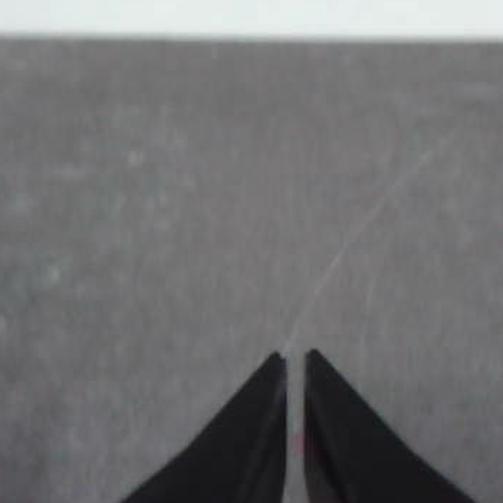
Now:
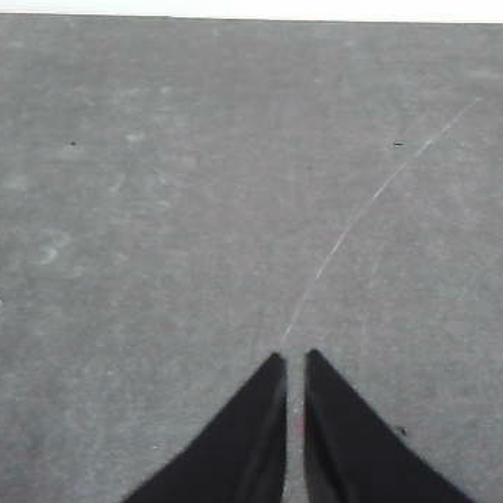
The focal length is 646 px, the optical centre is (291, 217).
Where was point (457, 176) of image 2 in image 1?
[453, 191]
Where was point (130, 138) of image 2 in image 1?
[130, 159]
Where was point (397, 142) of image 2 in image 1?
[394, 159]
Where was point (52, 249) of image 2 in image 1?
[55, 270]
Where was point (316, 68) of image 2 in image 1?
[314, 86]
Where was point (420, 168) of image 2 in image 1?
[416, 185]
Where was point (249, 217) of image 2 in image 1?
[248, 236]
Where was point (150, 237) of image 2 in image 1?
[151, 257]
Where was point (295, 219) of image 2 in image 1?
[293, 236]
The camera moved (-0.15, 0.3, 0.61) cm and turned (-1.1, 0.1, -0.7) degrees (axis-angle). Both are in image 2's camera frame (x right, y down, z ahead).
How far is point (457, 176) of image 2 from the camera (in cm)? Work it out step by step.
In image 1: (453, 191)
Lens distortion: small
With the camera's turn undone = (453, 191) rotated by (1.1, -0.1, 0.7) degrees = (452, 181)
Shift in x = 452 − 457 = -5 px, too small to triangulate
Estimated depth ≈ 43.7 cm
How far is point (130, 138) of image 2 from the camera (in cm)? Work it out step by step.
In image 1: (130, 159)
Lens distortion: small
With the camera's turn undone = (130, 159) rotated by (1.1, -0.1, 0.7) degrees = (129, 144)
Shift in y = 144 − 138 = 6 px, too small to triangulate
Estimated depth ≈ 45.6 cm
